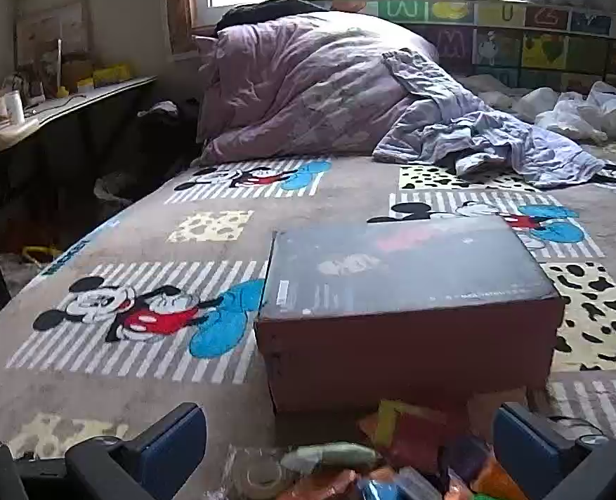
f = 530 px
Prompt: What's the distance to the spot at (597, 70) from the camera position?
Response: 164 cm.

Prompt: Where in the image can you see the box? It may not be in the frame, in which case answer "n/a".
Response: (411, 309)

Prompt: How far does the camera sit from the spot at (488, 227)?
Response: It's about 58 cm away.

